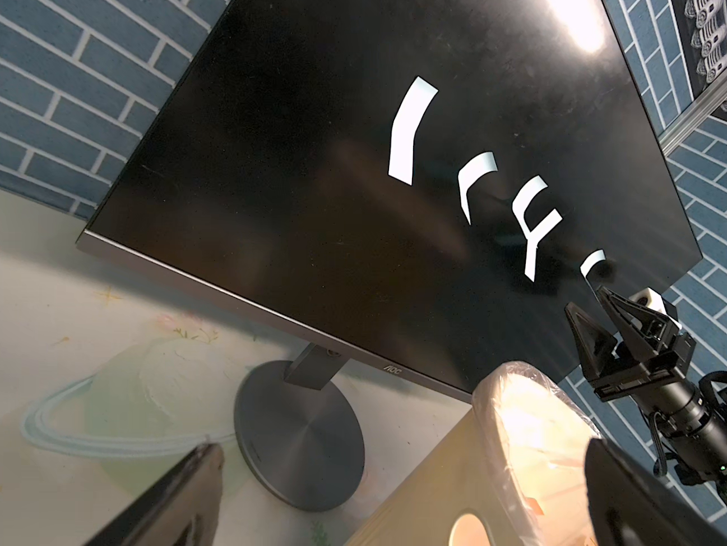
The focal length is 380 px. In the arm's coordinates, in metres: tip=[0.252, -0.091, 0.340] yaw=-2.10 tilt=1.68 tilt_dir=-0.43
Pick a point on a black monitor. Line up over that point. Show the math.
Black monitor: at (391, 161)
Spot straight below the gripper: below the image
Error right in the image ~ -0.030 m
Error up in the image ~ 0.218 m
Image right, in the arm's axes = (cos(yaw), sin(yaw)) = (cos(-2.10), sin(-2.10)) = (-0.505, -0.863)
Image up, in the arm's axes = (-sin(yaw), cos(yaw)) = (0.863, -0.505)
Move = error right * image right + error up * image up = -0.030 * (-0.505, -0.863) + 0.218 * (0.863, -0.505) = (0.203, -0.084) m
Goal = tip + move = (0.252, -0.091) + (0.203, -0.084) = (0.455, -0.175) m
Length of the move = sqrt(0.203**2 + (-0.084)**2) = 0.220 m
Lined up already (within 0.02 m)? 0.220 >= 0.02, so no
